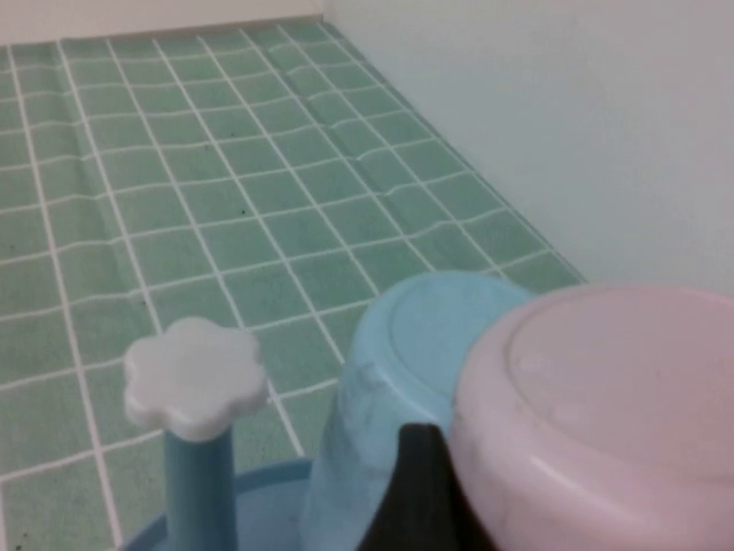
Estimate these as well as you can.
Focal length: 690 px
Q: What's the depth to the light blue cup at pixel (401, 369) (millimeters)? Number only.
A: 176
